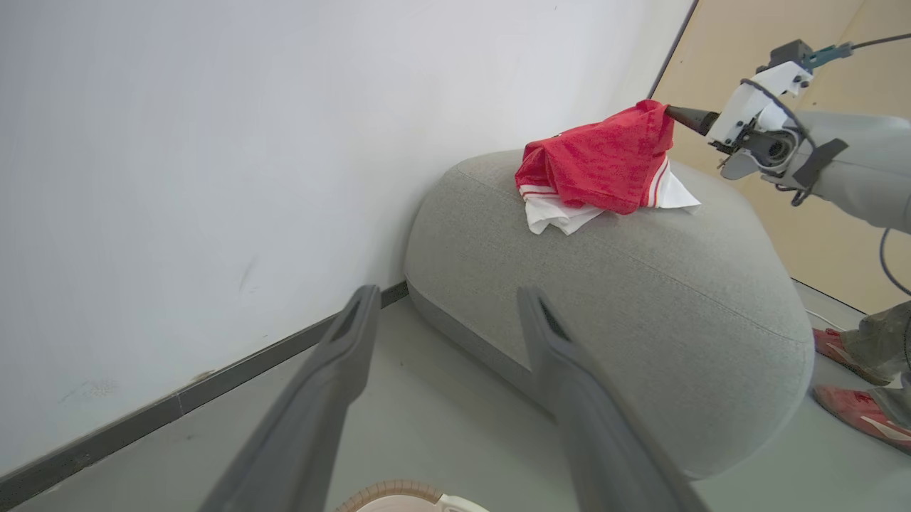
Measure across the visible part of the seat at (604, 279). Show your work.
Physical size ~ 54.2 cm
Edges: (429, 191), (809, 382)
Size in the image = sqrt((809 - 429)**2 + (382 - 191)**2) = 425 px
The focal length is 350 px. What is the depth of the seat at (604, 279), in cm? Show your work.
Distance = focal length * physical size / size in the image = 350 * 54.2 / 425 = 44.6 cm
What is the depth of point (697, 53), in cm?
135.1
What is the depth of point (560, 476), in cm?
51.7
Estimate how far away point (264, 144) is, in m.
0.36
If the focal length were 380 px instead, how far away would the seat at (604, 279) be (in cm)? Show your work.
Distance = focal length * physical size / size in the image = 380 * 54.2 / 425 = 48.5 cm
